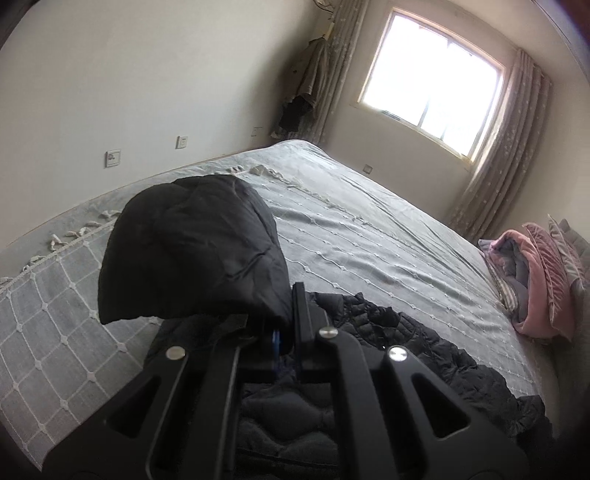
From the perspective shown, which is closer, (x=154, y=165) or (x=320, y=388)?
(x=320, y=388)

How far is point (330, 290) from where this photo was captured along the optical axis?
44.5cm

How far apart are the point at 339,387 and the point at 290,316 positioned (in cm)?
4.0

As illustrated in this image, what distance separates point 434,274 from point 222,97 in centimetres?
156.2

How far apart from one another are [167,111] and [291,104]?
1226 millimetres

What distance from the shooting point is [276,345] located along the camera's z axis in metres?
0.072

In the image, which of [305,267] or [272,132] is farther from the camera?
[272,132]

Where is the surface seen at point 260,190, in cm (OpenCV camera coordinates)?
(-8.1, -13.8, 68.5)

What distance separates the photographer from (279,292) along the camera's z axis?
89mm

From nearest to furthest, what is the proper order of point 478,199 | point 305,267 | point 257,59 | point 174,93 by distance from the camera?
1. point 305,267
2. point 174,93
3. point 257,59
4. point 478,199

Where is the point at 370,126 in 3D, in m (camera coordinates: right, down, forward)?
(0.835, -1.084, 1.972)

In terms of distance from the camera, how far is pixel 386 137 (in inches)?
76.79

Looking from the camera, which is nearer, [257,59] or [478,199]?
[257,59]

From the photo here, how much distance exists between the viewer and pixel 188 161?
1.352m

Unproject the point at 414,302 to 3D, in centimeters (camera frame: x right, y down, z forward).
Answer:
(32.2, 17.1, 48.9)

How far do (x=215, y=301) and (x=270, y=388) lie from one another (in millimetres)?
218

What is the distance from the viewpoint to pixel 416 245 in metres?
0.767

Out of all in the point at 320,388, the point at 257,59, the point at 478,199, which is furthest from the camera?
the point at 478,199

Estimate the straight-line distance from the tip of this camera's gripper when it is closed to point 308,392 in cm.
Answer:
18.9

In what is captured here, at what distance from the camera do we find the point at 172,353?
6.2 cm

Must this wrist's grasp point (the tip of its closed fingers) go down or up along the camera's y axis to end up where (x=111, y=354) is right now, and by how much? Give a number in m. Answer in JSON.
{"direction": "down", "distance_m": 0.124}

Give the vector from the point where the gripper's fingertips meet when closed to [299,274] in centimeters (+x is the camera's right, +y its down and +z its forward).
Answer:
(2.6, 4.5, 32.1)

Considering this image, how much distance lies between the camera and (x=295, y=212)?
2.089 feet

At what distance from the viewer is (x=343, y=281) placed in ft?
1.567

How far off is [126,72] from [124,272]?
1122mm

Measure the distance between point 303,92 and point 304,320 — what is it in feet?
6.515

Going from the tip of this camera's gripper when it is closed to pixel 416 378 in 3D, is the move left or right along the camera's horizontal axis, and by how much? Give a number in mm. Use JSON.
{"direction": "right", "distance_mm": 40}
